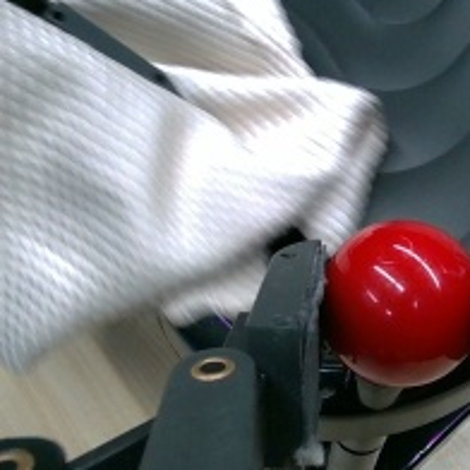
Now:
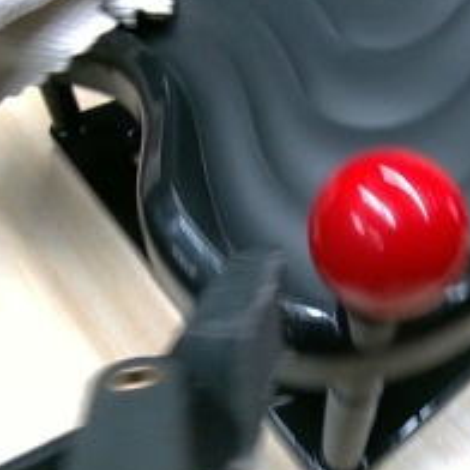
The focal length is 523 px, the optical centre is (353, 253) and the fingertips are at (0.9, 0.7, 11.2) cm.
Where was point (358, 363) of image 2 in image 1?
[364, 421]
